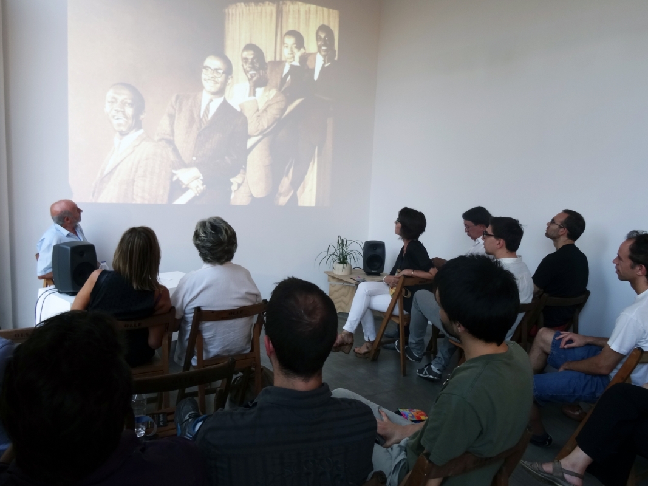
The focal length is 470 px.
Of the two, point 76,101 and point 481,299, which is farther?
point 76,101

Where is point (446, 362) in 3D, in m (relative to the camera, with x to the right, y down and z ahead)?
(0.93, 0.90, 3.51)

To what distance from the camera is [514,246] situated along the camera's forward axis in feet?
10.8

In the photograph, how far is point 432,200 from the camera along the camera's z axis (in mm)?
5152

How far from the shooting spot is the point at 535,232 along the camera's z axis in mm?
4131

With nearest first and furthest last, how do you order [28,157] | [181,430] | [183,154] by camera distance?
1. [181,430]
2. [28,157]
3. [183,154]

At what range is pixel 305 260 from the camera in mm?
5640

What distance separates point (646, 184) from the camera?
338cm

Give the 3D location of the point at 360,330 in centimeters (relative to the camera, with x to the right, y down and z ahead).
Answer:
(38, 92, 486)

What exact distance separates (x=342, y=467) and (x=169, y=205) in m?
3.86

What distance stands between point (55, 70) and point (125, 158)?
87 cm

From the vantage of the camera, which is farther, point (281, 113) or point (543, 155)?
point (281, 113)

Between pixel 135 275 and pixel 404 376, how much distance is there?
220cm

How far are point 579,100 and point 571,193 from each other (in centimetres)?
76

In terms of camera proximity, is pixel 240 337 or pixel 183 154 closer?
pixel 240 337

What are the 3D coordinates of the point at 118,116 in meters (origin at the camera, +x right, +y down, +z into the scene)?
(-1.83, -1.12, 4.18)

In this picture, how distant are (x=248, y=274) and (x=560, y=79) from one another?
3139mm

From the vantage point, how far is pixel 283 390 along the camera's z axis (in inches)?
44.7

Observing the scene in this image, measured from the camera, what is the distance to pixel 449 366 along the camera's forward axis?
149 inches

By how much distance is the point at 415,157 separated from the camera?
5365 millimetres

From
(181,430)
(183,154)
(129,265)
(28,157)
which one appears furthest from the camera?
(183,154)

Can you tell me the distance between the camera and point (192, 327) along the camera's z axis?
242 cm

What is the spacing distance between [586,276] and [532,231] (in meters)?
0.81
